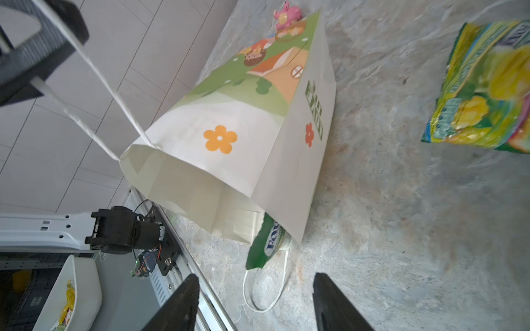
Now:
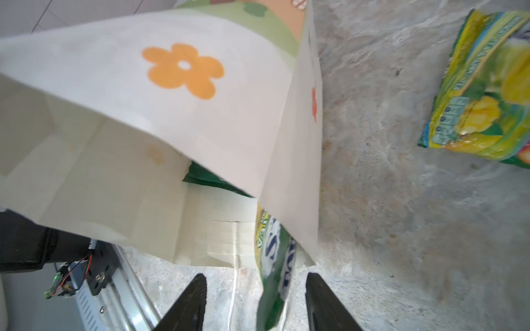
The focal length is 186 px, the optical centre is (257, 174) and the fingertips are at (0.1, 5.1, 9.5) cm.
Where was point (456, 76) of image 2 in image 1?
[452, 81]
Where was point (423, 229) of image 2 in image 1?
[430, 211]
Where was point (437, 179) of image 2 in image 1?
[442, 169]
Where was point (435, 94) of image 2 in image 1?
[437, 96]
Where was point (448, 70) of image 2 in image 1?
[447, 76]
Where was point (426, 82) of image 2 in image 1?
[430, 86]
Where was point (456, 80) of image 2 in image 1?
[452, 84]
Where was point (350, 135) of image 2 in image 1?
[364, 137]
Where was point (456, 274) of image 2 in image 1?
[461, 248]
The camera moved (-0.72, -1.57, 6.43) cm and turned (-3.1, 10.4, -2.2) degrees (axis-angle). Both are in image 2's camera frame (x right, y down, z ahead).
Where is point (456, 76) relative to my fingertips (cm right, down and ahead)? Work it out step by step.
In image 1: (452, 81)
Lens distortion: small
Without the rotation = (452, 81) rotated by (3.1, -10.4, 2.2) degrees = (398, 89)
Shift in x = 398 − 456 = -58 px
Pixels from centre = 398 − 257 = 141 px
Depth = (focal length × move right − pixels from centre × move ahead) / shift = (186 × (-0.72) − 141 × 6.43) / (-58) = (-133.92 − 906.63) / (-58) = -1040.55 / (-58) = 17.9 cm
Right of the camera ≈ 19.2 cm
Down from the camera ≈ -8.8 cm
Offset = (right, down, depth) − fingertips = (19.2, -8.8, 17.9) − (0.1, 5.1, 9.5) = (19.1, -13.9, 8.4) cm
Would closing now pinch that exact spot? no
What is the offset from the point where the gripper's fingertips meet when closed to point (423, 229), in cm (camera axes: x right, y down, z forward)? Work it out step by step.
In image 1: (430, 211)
Lens distortion: small
Without the rotation = (430, 211) rotated by (3.1, -10.4, 2.2) degrees = (373, 202)
Shift in x = 373 − 423 = -50 px
Pixels from centre = 373 − 257 = 116 px
Depth = (focal length × move right − pixels from centre × move ahead) / shift = (186 × (-0.72) − 116 × 6.43) / (-50) = (-133.92 − 745.88) / (-50) = -879.8 / (-50) = 17.6 cm
Right of the camera ≈ 15.8 cm
Down from the camera ≈ 4.8 cm
Offset = (right, down, depth) − fingertips = (15.8, 4.8, 17.6) − (0.1, 5.1, 9.5) = (15.7, -0.3, 8.1) cm
Would closing now pinch that exact spot? no
